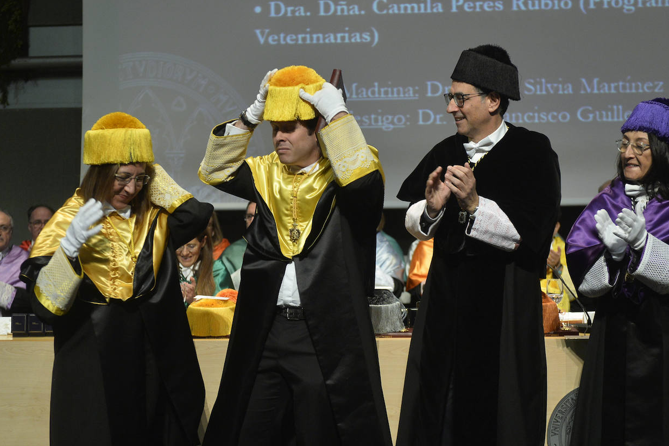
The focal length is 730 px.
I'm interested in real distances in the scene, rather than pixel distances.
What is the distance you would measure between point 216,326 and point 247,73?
137 inches

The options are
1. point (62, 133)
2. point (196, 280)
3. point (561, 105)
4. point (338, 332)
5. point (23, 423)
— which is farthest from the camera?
point (62, 133)

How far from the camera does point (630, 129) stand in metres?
2.74

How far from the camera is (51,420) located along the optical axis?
8.54 feet

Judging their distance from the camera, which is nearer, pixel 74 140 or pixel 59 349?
pixel 59 349

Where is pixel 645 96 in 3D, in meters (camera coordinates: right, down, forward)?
(2.55, -1.03, 5.94)

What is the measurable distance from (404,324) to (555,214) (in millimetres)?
1087

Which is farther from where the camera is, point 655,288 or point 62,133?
point 62,133

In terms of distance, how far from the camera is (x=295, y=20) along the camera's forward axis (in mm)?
6149

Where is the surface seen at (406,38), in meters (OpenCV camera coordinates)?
(0.60, -1.53, 6.07)

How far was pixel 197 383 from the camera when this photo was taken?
110 inches

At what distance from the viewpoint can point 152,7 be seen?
625 centimetres

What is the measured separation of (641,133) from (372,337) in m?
1.27

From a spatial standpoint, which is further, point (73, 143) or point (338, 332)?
point (73, 143)

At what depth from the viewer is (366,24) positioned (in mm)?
6098

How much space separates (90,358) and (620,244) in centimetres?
193

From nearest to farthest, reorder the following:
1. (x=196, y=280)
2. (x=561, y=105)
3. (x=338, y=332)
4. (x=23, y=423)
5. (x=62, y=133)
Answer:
(x=338, y=332)
(x=23, y=423)
(x=196, y=280)
(x=561, y=105)
(x=62, y=133)

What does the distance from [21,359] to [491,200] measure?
2.14 m

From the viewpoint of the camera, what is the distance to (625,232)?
99.5 inches

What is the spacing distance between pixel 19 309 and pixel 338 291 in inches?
74.8

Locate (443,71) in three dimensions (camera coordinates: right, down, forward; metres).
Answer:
(0.91, -1.26, 6.09)

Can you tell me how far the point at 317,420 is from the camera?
2377 mm

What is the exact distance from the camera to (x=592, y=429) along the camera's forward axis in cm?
275
